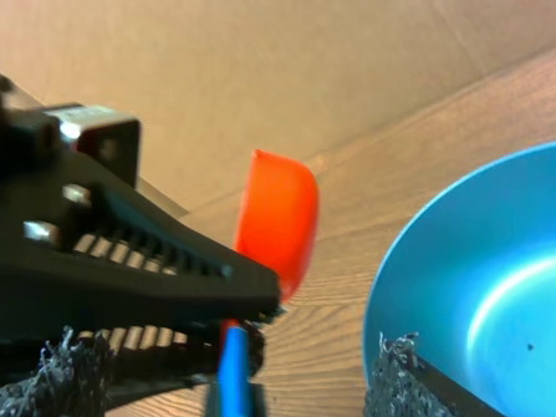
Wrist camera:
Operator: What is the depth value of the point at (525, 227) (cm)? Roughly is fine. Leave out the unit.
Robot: 24
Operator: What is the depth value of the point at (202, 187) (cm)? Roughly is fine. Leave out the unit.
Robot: 79
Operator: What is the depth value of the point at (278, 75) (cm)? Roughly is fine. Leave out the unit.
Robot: 52
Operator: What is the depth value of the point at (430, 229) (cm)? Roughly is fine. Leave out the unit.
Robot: 25
